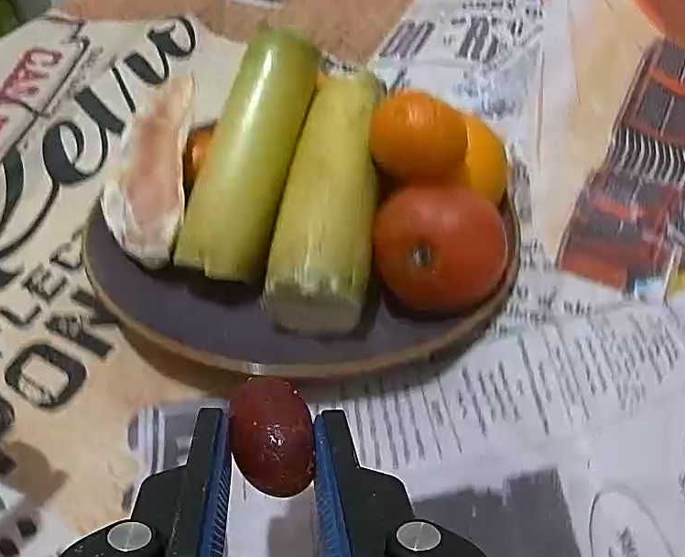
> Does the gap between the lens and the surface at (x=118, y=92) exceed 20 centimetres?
Yes.
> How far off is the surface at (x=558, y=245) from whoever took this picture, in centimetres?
Roughly 24.1 centimetres.
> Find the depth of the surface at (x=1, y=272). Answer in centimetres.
Roughly 25.3 centimetres.
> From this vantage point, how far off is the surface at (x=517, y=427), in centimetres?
Roughly 18.5 centimetres.
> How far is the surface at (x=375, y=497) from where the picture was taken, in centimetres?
Roughly 9.0 centimetres.
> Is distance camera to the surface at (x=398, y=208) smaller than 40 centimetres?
Yes.
